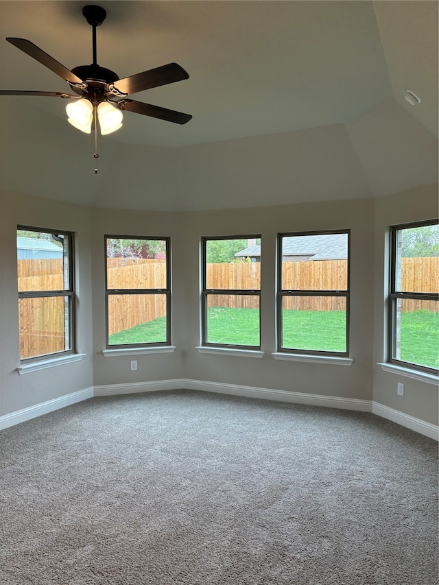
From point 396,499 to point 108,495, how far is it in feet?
6.51

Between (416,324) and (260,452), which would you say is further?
(416,324)

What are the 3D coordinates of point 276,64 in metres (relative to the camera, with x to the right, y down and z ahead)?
(0.41, -1.64, 2.82)

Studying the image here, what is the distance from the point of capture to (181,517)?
8.15ft

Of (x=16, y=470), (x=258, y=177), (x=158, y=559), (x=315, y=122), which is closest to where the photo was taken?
(x=158, y=559)

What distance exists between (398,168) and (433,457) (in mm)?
2640

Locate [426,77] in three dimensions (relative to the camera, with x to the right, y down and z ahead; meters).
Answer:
(1.30, -1.35, 2.46)

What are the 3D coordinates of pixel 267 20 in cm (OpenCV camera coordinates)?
(29, -162, 234)

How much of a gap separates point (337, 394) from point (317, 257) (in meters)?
1.62

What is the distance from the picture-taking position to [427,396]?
12.3 feet

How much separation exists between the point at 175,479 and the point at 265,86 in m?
3.14

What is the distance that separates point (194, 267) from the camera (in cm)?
519

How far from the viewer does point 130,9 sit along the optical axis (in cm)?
227

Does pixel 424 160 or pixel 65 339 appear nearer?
pixel 424 160

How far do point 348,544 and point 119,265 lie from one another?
3.93 metres

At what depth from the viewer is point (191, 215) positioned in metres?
5.14

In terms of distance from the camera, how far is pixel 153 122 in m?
3.83

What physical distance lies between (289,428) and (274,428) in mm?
145

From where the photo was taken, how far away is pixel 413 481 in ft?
9.53

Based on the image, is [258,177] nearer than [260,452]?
No

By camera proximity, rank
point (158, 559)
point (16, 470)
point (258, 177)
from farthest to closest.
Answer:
point (258, 177)
point (16, 470)
point (158, 559)

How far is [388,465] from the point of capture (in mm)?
3162

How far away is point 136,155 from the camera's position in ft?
14.7
